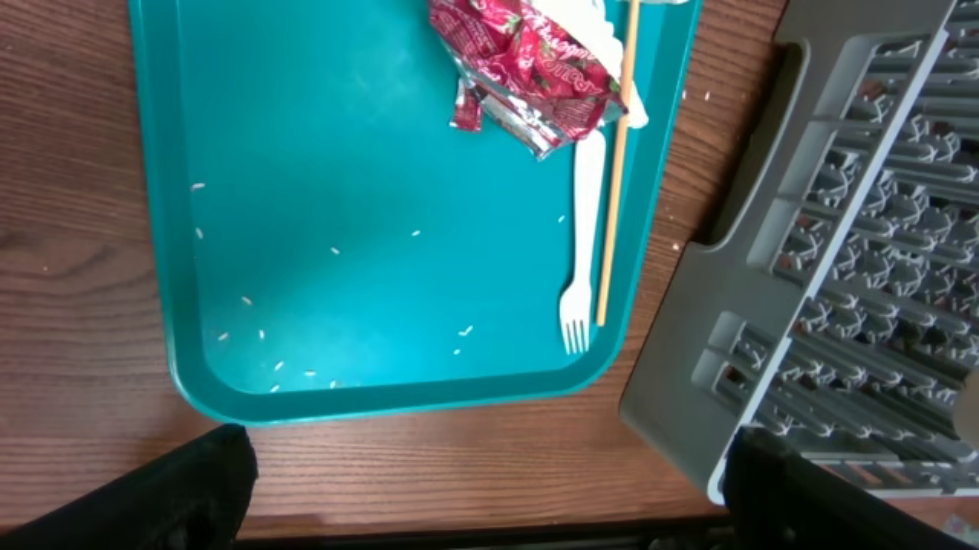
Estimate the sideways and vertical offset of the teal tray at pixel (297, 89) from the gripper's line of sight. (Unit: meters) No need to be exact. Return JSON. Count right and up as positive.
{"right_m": -0.10, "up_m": 0.05}
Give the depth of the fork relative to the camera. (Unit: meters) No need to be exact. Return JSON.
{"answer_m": 0.37}
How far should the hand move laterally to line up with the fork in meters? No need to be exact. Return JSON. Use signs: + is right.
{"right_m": 0.06}
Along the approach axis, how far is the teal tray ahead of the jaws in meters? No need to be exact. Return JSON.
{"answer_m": 0.20}
